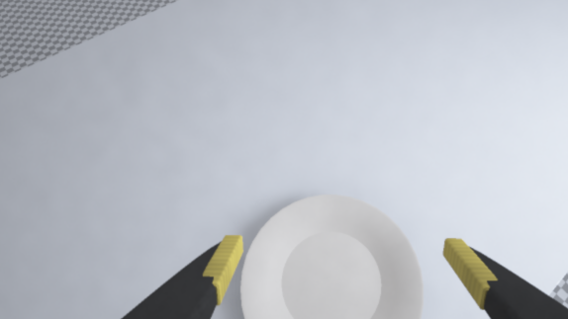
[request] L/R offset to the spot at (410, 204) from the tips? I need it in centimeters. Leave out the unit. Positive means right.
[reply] 11.6
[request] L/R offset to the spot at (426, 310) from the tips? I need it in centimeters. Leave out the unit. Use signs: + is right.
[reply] 11.7
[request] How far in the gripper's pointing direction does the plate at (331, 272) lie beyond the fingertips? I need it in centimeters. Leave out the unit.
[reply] 21.9
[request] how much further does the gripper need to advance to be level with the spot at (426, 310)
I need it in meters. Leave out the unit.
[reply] 0.193
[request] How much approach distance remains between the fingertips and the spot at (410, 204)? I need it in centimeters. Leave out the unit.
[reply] 28.3
